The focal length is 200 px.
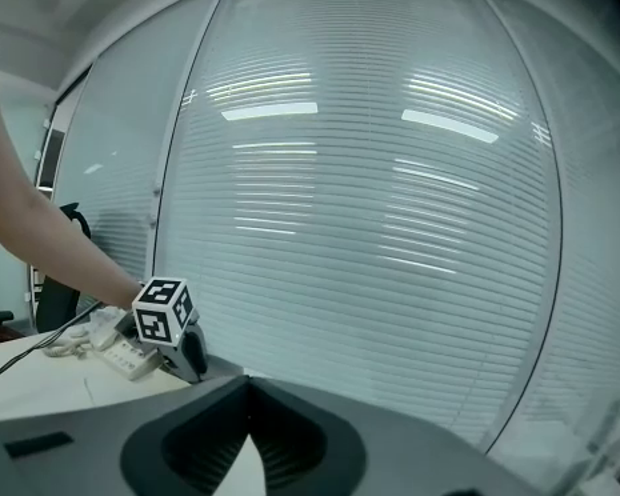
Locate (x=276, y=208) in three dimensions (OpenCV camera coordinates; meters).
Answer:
(-0.068, -0.083, 0.420)

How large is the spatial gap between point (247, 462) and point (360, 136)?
0.613 meters

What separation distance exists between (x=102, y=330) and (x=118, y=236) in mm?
377

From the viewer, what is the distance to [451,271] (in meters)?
0.374

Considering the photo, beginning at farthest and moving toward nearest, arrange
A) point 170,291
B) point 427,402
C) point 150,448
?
point 427,402 → point 170,291 → point 150,448

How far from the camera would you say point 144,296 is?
0.211 metres

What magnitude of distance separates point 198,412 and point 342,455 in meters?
0.051

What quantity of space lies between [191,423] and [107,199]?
34.90 inches

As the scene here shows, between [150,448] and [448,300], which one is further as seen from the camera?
[448,300]

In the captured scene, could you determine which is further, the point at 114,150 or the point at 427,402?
the point at 114,150

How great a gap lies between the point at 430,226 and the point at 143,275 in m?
0.740

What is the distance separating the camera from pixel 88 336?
24.7cm

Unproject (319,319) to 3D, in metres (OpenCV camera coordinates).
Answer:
(0.022, 0.143, 0.395)

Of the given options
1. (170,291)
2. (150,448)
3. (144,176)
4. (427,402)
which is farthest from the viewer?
(144,176)

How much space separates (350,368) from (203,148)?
0.626 metres

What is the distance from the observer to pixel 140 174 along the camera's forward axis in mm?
488

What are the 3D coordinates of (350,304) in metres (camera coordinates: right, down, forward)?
(0.081, 0.109, 0.391)

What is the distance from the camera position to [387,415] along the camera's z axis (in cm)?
6.0

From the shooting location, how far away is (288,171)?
422mm

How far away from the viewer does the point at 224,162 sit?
1.455ft

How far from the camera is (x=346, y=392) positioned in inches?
14.84

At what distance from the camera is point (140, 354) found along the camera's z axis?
25.9cm

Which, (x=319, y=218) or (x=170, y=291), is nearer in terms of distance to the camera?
(x=170, y=291)
